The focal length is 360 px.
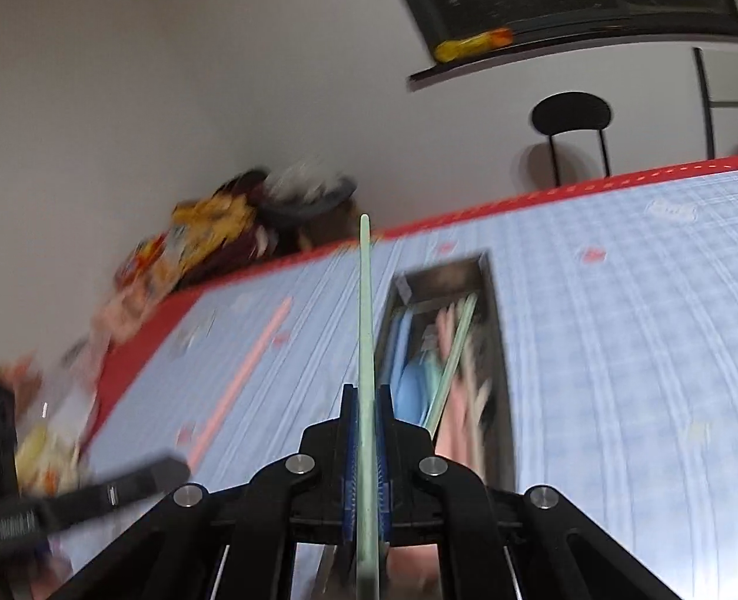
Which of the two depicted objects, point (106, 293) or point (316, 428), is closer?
point (316, 428)

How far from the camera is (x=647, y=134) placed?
86.8 cm

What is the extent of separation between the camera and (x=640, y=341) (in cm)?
21.2

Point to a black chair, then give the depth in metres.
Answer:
(571, 115), 0.786 metres

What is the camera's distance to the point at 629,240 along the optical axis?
0.298m

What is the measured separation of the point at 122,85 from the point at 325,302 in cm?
112.6

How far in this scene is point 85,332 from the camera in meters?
0.710

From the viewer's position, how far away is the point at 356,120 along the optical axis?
1131 millimetres

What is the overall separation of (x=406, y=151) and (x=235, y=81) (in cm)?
70.3

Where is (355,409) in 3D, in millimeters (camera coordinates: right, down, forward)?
(-4, 34, 109)

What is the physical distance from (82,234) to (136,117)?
18.33 inches

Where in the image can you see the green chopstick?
[364,310]

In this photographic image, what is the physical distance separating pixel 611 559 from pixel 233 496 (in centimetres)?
8.1

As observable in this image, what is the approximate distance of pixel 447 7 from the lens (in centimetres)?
89.6

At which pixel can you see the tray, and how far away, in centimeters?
(496, 321), 24.2 centimeters

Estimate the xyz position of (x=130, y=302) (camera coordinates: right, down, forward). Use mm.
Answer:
(-568, 7, 732)

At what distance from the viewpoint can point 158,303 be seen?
2.620ft

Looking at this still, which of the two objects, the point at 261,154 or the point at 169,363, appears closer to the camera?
the point at 169,363

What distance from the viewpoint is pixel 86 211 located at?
29.36 inches

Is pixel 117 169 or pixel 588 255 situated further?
pixel 117 169
